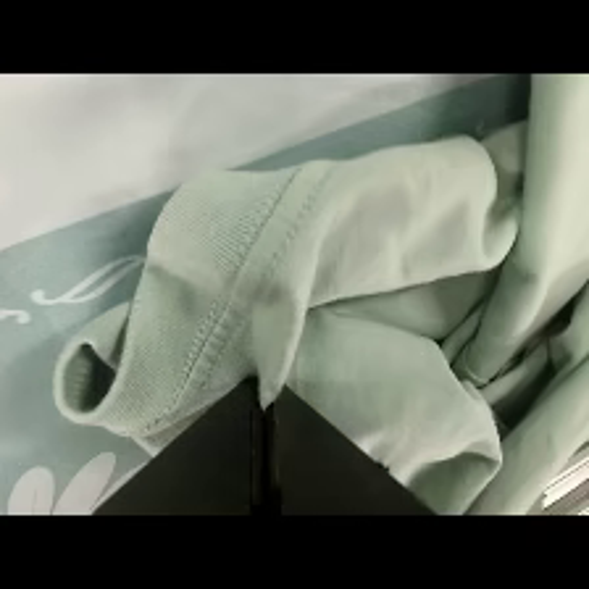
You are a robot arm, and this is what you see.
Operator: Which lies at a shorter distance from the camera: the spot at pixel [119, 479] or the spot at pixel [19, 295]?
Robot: The spot at pixel [19, 295]
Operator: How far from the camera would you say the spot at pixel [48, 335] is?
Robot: 16.6 cm
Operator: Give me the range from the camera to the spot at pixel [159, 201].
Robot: 15.9 cm
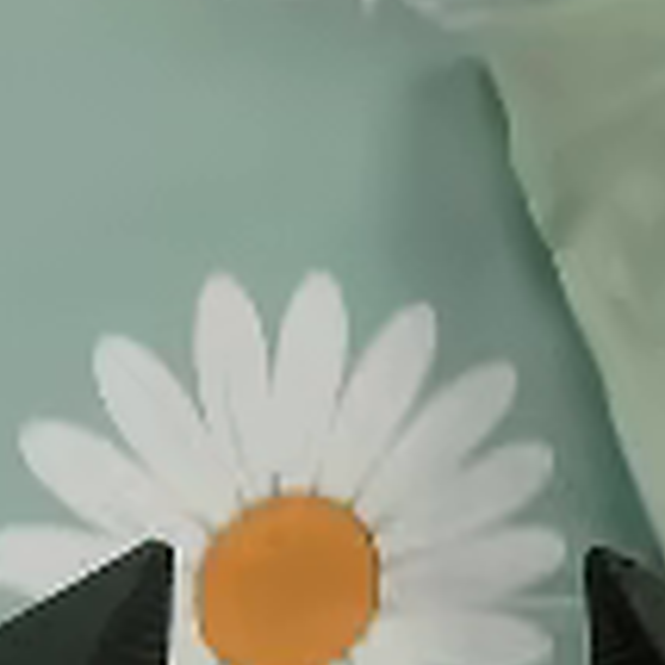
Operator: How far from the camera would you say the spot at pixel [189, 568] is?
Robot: 28.4 cm
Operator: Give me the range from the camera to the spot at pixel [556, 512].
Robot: 30.9 cm
